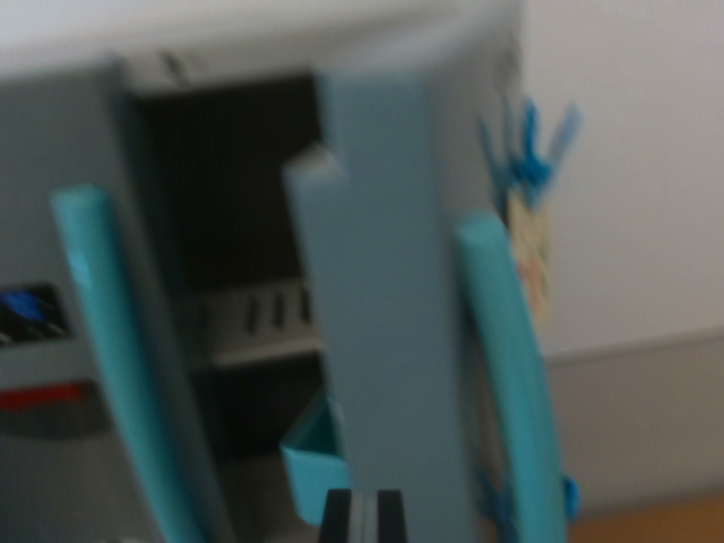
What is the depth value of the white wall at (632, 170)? 51.3 cm
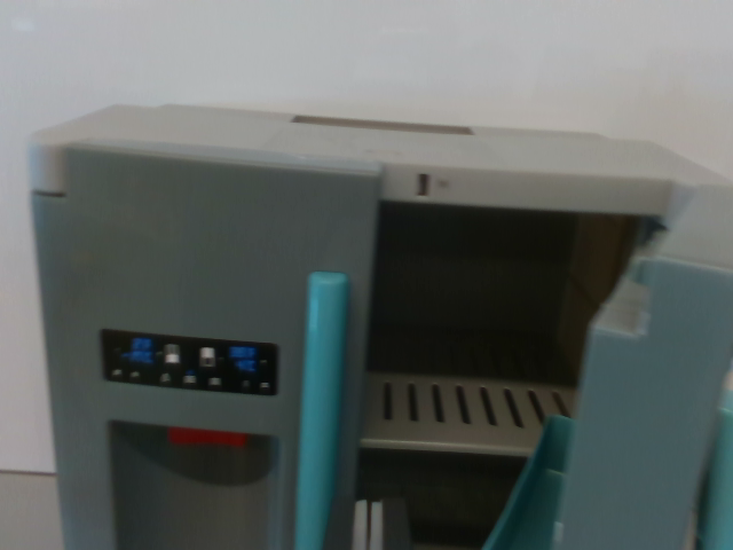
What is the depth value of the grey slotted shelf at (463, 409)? 47.1 cm
